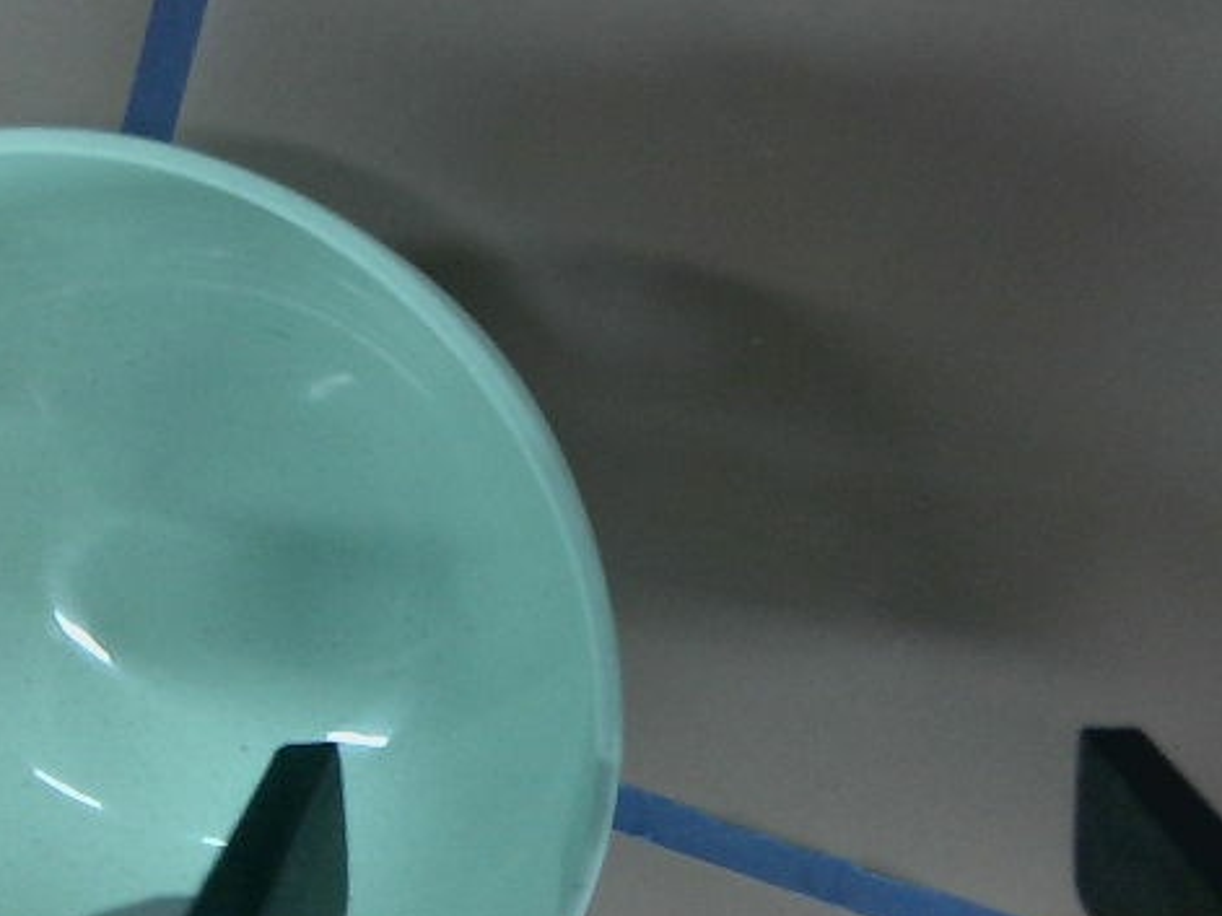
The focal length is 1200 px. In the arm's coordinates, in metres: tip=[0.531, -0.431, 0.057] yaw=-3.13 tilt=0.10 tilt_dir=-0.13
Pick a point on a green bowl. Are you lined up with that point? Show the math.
Green bowl: pixel (162, 489)
Going straight down, the gripper lands at: (712, 618)
Gap right in the picture ~ -0.098 m
Gap up in the picture ~ 0.026 m
Picture right, in the arm's axes = (cos(yaw), sin(yaw)) = (cos(-3.13), sin(-3.13)) = (-1.000, -0.012)
Picture up, in the arm's axes = (-sin(yaw), cos(yaw)) = (0.012, -1.000)
Move = gap right * picture right + gap up * picture up = -0.098 * (-1.000, -0.012) + 0.026 * (0.012, -1.000) = (0.098, -0.025) m
Target = tip + move = (0.531, -0.431) + (0.098, -0.025) = (0.629, -0.456) m
Length of the move = sqrt(0.098**2 + (-0.025)**2) = 0.101 m
Lined up (within 0.02 m)? 0.101 >= 0.02, so no
